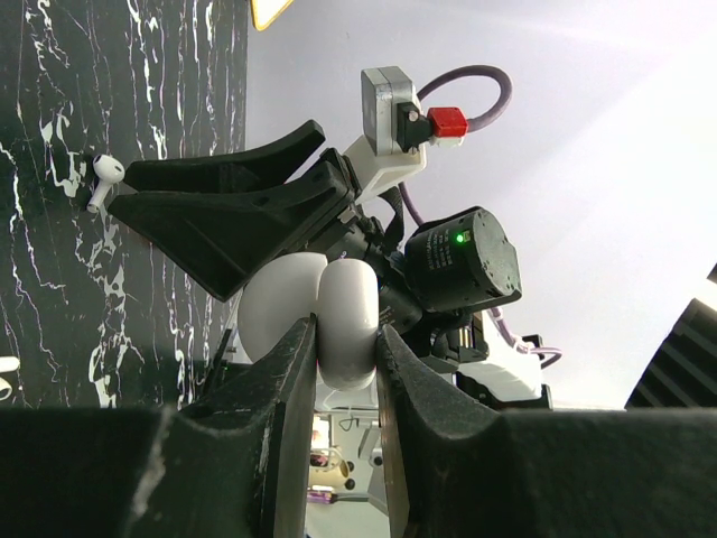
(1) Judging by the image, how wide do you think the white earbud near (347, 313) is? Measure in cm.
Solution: Approx. 1.9 centimeters.
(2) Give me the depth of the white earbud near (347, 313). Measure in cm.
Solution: Approx. 13.6 centimeters.
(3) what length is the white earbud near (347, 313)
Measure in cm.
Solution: Approx. 4.2 centimeters.
